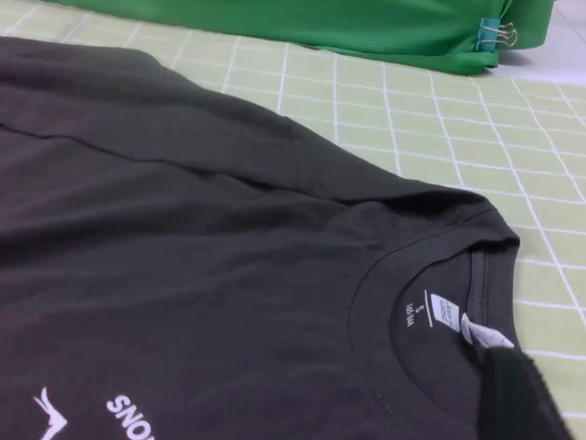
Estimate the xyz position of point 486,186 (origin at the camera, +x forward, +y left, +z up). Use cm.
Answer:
(43.8, -14.1, 2.4)

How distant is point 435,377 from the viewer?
0.290 m

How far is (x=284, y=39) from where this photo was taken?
0.611 m

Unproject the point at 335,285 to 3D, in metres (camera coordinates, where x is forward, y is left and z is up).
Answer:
(0.338, -0.023, -0.036)

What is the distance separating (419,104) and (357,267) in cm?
23.6

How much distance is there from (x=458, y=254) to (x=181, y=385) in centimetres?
18.3

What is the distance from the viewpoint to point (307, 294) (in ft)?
1.086

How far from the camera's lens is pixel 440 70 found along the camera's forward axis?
0.602 m

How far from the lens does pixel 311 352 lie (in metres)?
0.298

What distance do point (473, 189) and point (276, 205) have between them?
149 mm

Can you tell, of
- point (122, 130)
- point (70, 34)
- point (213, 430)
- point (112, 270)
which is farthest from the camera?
point (70, 34)

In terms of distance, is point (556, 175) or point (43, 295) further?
point (556, 175)

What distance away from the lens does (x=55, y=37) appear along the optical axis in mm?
563

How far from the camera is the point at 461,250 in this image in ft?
1.210

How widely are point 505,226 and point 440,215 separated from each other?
41 mm

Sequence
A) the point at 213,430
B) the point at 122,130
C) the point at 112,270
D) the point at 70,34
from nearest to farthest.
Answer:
the point at 213,430, the point at 112,270, the point at 122,130, the point at 70,34

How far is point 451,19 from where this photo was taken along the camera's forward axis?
1.927 ft

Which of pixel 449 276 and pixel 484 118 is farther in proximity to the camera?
pixel 484 118

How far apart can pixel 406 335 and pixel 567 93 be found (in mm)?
401

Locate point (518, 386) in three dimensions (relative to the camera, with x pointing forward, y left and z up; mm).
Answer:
(89, -34, -25)

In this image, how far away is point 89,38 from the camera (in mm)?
568

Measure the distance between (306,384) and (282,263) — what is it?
85mm

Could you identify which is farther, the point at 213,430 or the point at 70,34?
the point at 70,34
